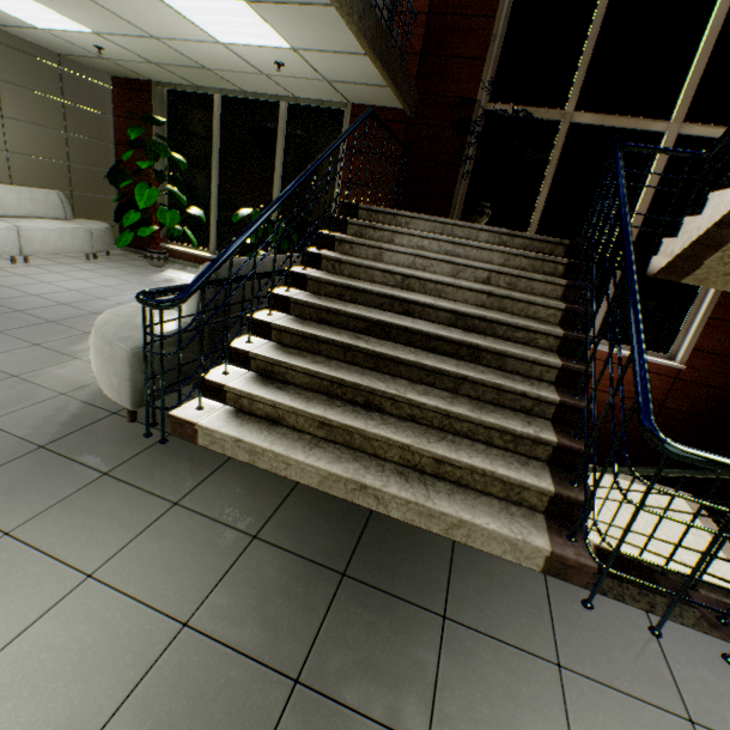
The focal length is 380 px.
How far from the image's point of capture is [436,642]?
1.67 metres

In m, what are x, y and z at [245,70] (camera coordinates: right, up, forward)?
(-1.73, 4.28, 5.51)

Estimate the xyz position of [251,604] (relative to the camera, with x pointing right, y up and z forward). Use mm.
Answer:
(-492, -1044, 1671)

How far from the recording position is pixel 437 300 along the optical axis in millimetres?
3384

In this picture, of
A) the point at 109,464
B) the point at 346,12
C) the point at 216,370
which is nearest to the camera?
the point at 109,464

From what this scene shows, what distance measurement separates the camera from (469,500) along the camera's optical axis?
2300mm

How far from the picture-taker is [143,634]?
1.49 m

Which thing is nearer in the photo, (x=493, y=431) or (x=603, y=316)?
(x=493, y=431)

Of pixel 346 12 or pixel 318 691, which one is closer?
pixel 318 691

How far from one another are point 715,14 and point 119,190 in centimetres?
1023

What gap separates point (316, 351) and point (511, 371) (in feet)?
5.09

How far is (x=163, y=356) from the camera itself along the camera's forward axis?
92.8 inches

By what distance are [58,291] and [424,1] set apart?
6621mm

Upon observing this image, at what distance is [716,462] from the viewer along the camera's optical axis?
156cm

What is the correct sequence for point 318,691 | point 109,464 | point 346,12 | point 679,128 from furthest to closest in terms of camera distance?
point 679,128 → point 346,12 → point 109,464 → point 318,691

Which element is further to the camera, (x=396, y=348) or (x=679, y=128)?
(x=679, y=128)

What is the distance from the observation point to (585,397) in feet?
8.22

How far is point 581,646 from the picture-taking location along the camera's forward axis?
1.76 metres

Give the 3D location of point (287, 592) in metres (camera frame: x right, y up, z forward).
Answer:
(-0.35, -1.04, 1.75)

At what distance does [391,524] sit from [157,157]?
26.4 ft

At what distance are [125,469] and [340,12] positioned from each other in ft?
13.0

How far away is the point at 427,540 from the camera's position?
2.19 m

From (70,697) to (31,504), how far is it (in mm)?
1056
